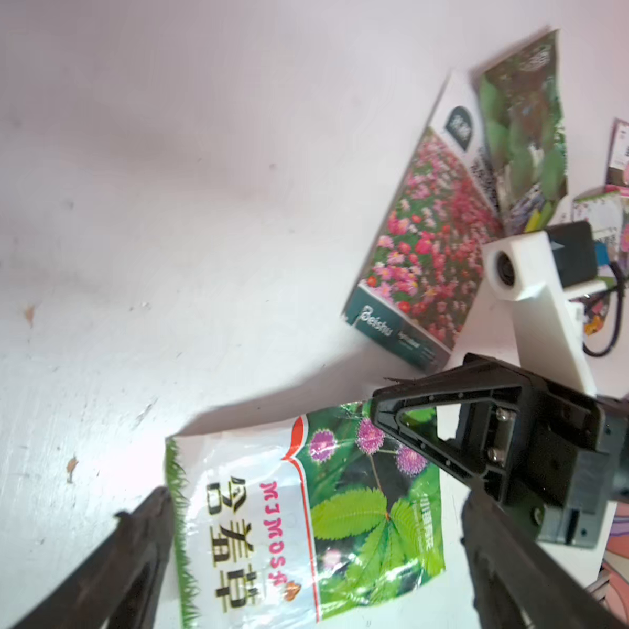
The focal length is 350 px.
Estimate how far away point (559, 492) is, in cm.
17.0
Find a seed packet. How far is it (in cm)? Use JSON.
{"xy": [418, 284], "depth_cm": 23.9}
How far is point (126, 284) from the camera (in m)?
0.146
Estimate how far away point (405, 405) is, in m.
0.199
